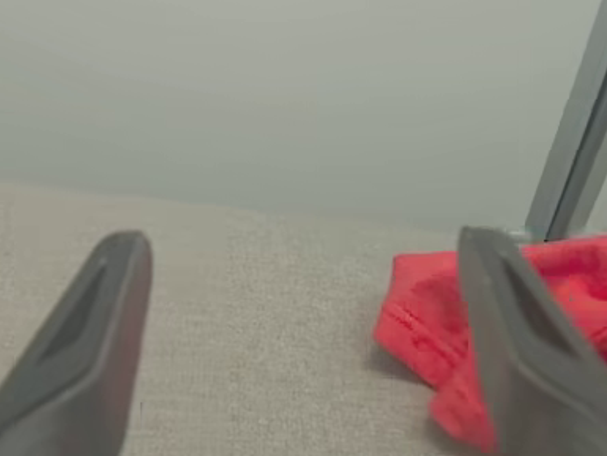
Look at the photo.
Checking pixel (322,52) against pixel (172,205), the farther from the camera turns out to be pixel (322,52).
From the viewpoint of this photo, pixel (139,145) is 0.682m away.
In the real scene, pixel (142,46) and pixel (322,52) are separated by 0.151m, point to point.
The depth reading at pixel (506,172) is 0.736m.
